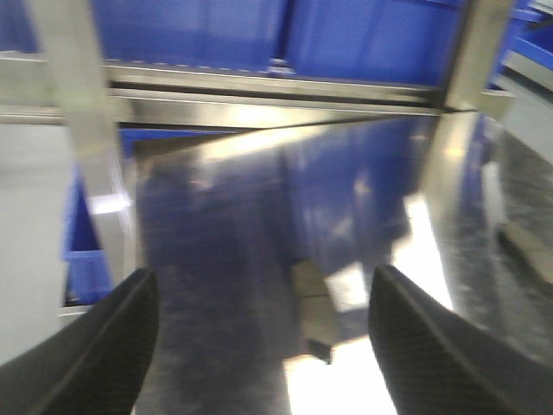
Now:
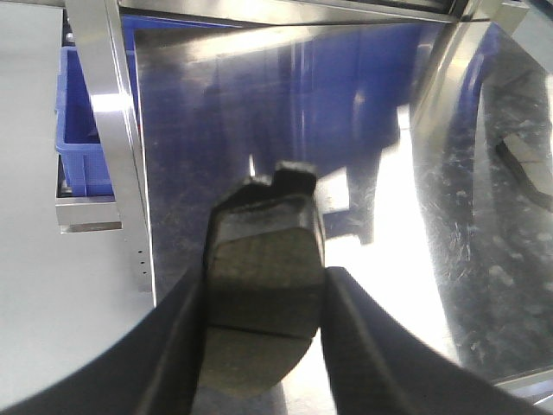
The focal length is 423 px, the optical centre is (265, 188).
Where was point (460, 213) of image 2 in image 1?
[466, 311]
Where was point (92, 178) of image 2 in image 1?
[100, 285]
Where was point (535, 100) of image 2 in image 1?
[533, 186]
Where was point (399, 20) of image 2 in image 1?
[385, 116]
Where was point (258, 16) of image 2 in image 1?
[249, 122]
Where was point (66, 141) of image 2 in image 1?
[73, 249]
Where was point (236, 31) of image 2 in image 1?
[228, 136]
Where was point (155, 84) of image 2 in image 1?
[147, 191]
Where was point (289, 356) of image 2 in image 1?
out of view
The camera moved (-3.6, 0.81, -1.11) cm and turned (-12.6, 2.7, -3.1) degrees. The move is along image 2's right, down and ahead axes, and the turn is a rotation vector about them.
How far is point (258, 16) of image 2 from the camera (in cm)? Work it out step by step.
In image 1: (249, 122)
Lens distortion: small
With the camera's turn undone = (249, 122) rotated by (12.6, -2.7, 3.1) degrees = (234, 20)
Parallax in x = 234 - 258 = -24 px
Pixels from centre = 234 - 265 = -31 px
Depth = (focal length * move right - pixels from centre * move ahead) / parallax = (423 * (-3.6) - (-31) * (-1.11)) / (-24) = (-1522.8 - 34.41) / (-24) = -1557.21 / (-24) = 64.9 cm
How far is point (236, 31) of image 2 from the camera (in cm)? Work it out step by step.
In image 1: (228, 136)
Lens distortion: small
With the camera's turn undone = (228, 136) rotated by (12.6, -2.7, 3.1) degrees = (211, 34)
Parallax in x = 211 - 236 = -25 px
Pixels from centre = 211 - 265 = -54 px
Depth = (focal length * move right - pixels from centre * move ahead) / parallax = (423 * (-3.6) - (-54) * (-1.11)) / (-25) = (-1522.8 - 59.94) / (-25) = -1582.74 / (-25) = 63.3 cm
